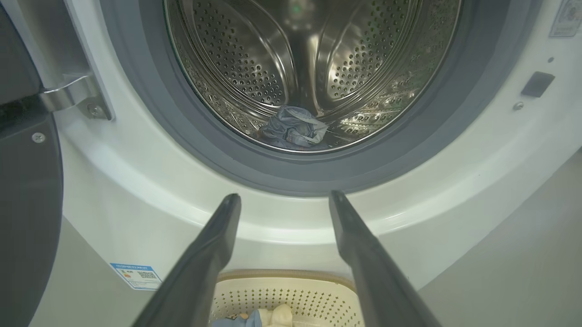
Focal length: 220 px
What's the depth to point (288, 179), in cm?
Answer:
Approximately 25.8 cm.
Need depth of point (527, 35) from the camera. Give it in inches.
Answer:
Estimated at 6.2 in.
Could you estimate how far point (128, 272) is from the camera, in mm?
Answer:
Looks like 355 mm.
